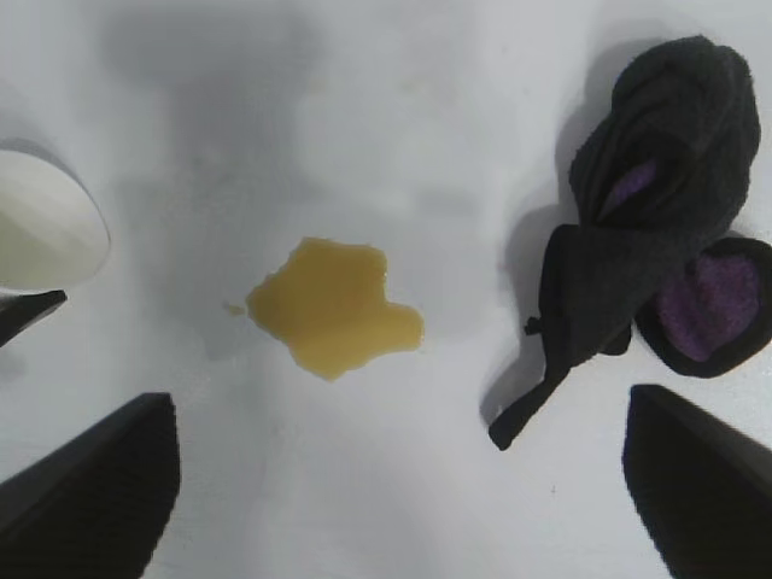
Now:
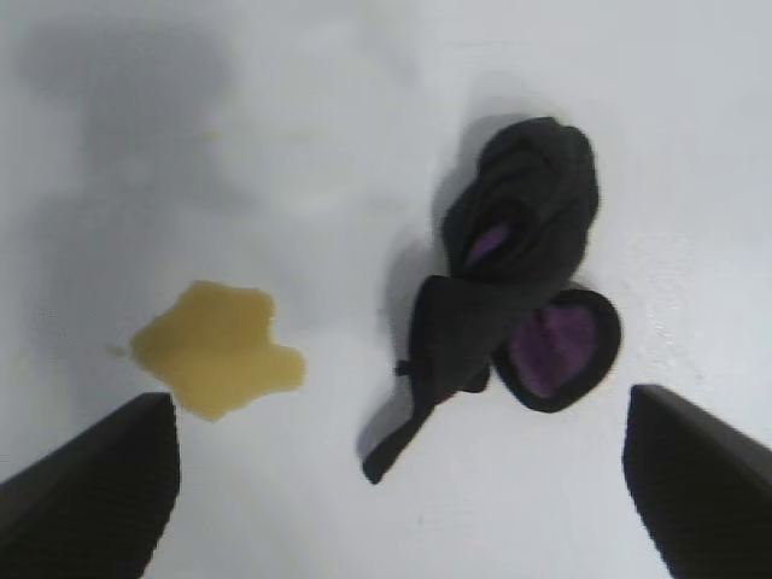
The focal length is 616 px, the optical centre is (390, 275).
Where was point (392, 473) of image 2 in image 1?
[522, 439]
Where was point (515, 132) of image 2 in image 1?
[659, 55]
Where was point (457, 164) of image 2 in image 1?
[588, 100]
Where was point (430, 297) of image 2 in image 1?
[562, 249]
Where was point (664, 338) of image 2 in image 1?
out of view
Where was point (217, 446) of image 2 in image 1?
[336, 407]
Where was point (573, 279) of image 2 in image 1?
[731, 224]
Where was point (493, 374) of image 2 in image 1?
[635, 335]
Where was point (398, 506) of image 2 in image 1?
[525, 472]
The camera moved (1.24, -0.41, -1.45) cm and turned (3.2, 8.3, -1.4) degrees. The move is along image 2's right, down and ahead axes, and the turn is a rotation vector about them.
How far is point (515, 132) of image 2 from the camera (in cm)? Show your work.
In image 1: (659, 55)
Lens distortion: small
Corrected for the turn = (659, 55) rotated by (-3.2, -8.3, 1.4) degrees = (559, 108)
Disparity in x = 559 − 515 = 44 px
Pixels from centre = 559 − 390 = 169 px
Depth = (focal length × move right − pixels from centre × move ahead) ÷ disparity = (616 × 1.24 − 169 × (-1.45)) ÷ 44 = (763.84 − (-245.05)) ÷ 44 = 1008.89 ÷ 44 = 22.9 cm
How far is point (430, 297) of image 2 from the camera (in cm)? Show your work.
In image 1: (562, 249)
Lens distortion: small
Corrected for the turn = (562, 249) rotated by (-3.2, -8.3, 1.4) degrees = (469, 287)
Disparity in x = 469 − 430 = 39 px
Pixels from centre = 469 − 390 = 79 px
Depth = (focal length × move right − pixels from centre × move ahead) ÷ disparity = (616 × 1.24 − 79 × (-1.45)) ÷ 39 = (763.84 − (-114.55)) ÷ 39 = 878.39 ÷ 39 = 22.5 cm
